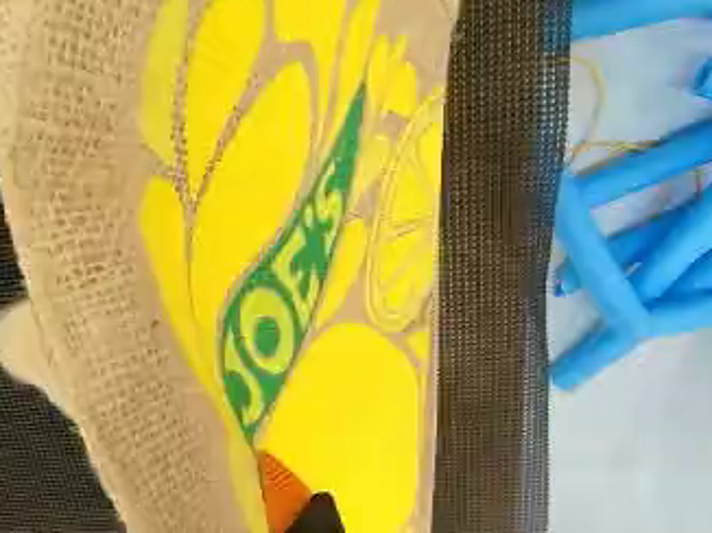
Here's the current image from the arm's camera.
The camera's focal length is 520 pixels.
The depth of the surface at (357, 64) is 199 mm.
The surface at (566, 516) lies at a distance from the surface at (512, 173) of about 1043 mm.
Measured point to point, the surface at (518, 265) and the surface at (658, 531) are 1114 mm apart.
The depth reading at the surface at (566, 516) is 1149 mm.
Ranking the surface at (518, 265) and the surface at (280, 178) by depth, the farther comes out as the surface at (518, 265).
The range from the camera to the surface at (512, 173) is 381 mm.
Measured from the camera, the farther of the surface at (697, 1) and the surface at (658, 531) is the surface at (658, 531).
